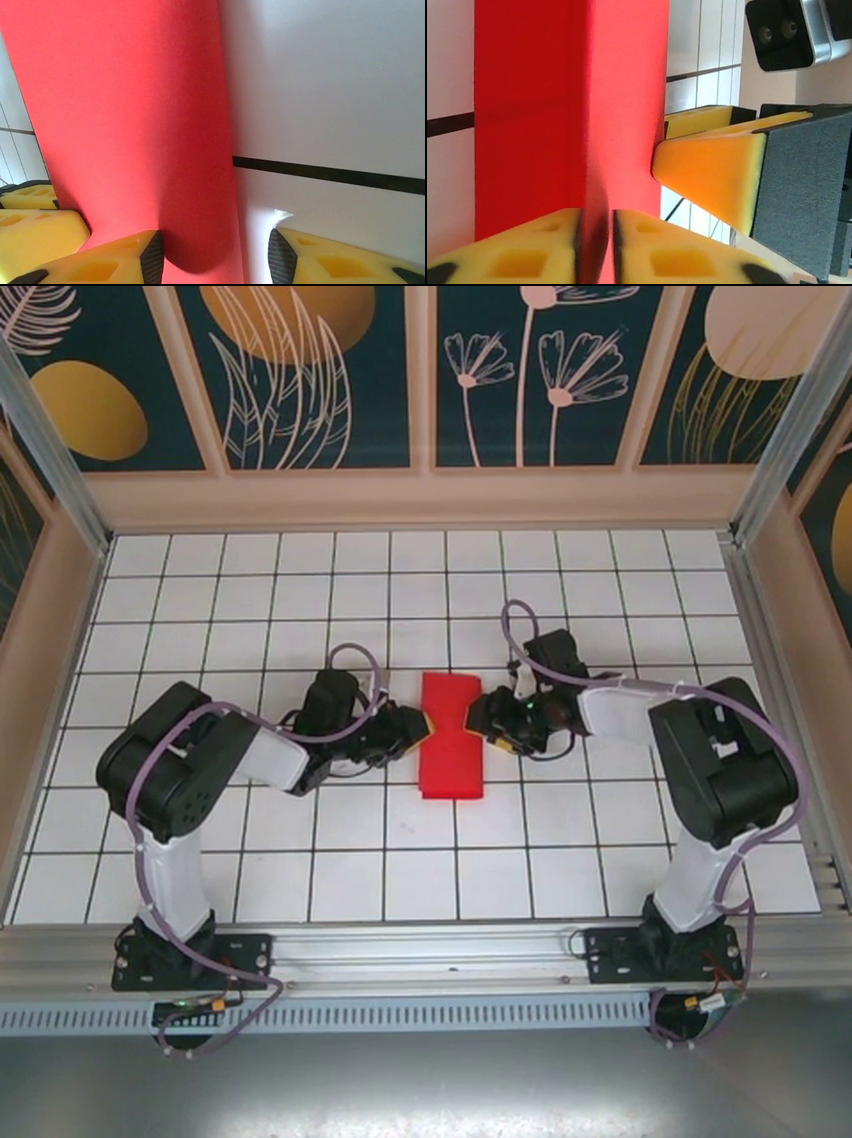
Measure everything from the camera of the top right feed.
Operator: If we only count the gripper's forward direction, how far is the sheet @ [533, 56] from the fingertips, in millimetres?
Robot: 34
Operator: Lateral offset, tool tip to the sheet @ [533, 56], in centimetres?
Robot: left by 2.0
